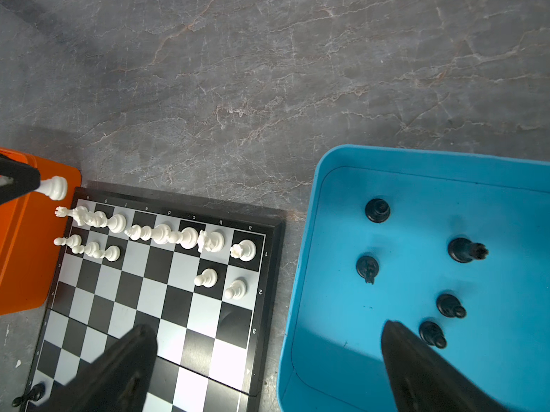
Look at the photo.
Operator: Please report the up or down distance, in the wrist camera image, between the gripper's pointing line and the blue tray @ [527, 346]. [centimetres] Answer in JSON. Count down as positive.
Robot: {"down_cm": 7.2}
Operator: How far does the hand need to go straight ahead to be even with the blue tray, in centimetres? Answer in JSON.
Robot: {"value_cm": 4.0}
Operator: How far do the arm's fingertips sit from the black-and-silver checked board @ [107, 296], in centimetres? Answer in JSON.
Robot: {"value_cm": 24.8}
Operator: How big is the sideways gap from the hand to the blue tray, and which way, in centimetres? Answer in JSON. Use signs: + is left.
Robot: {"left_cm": -18.3}
